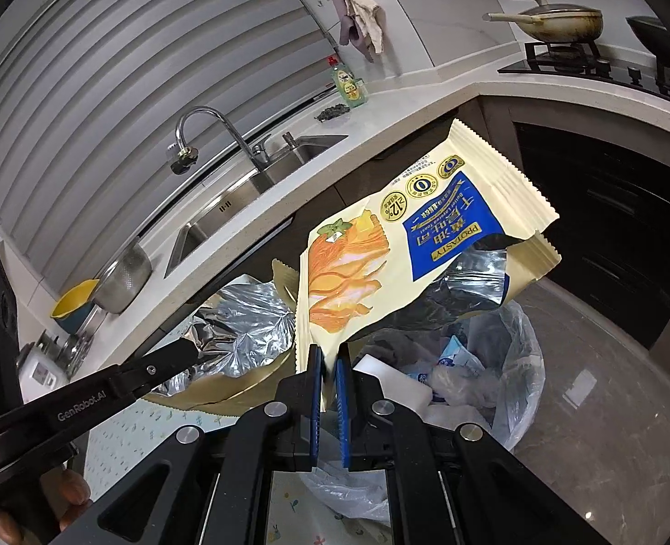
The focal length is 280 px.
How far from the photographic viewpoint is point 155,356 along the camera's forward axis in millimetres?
130

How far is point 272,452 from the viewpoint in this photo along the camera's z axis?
62mm

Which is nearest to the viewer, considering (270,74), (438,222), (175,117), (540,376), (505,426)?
(438,222)

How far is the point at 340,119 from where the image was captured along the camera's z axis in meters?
0.86

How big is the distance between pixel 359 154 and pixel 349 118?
1.105 feet

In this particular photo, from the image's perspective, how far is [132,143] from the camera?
80.4 cm

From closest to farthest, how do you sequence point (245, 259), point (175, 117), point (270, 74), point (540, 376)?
point (540, 376), point (245, 259), point (175, 117), point (270, 74)

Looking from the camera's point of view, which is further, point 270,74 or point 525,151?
point 270,74

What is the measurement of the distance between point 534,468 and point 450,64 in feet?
4.10

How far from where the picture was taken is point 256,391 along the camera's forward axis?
0.16m

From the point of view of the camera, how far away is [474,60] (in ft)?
2.20

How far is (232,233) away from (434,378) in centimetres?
45.2

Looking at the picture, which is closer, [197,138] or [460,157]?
[460,157]

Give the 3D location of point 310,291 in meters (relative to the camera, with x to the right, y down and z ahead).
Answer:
(-0.012, 0.010, 0.144)

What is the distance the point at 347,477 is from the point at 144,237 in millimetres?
1149

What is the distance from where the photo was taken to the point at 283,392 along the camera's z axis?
0.09 m

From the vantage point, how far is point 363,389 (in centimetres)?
8.9

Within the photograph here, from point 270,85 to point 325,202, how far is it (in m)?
0.73

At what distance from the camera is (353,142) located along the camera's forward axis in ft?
1.90

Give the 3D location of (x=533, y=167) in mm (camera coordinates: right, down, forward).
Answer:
(567, -305, 625)

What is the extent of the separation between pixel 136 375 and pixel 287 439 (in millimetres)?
93

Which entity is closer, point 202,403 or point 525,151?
point 202,403

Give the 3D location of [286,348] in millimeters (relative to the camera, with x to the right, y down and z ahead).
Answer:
(-28, 43, 156)
